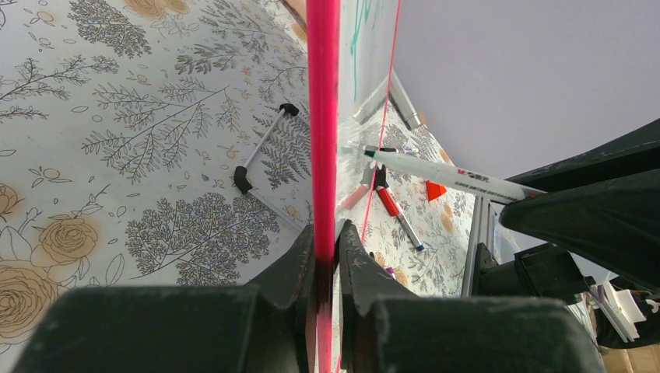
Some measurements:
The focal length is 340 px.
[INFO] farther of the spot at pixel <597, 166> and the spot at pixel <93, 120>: spot at pixel <93, 120>
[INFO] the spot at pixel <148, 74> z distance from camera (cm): 29.0
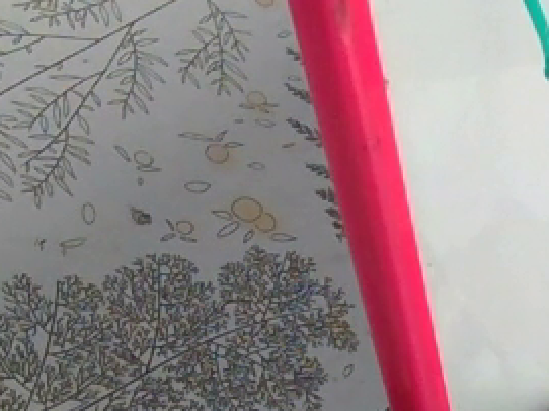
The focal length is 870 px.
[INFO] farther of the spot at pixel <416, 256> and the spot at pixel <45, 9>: spot at pixel <45, 9>
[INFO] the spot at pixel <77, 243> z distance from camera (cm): 28.9
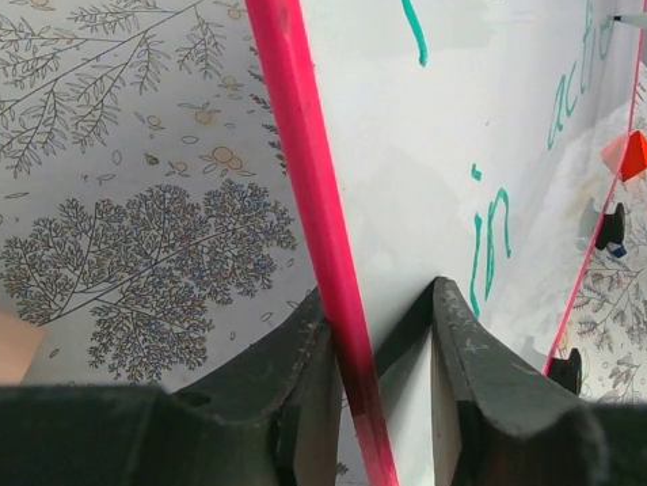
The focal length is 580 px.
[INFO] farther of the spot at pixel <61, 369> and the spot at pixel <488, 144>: spot at pixel <61, 369>
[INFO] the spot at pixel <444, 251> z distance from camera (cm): 14.4
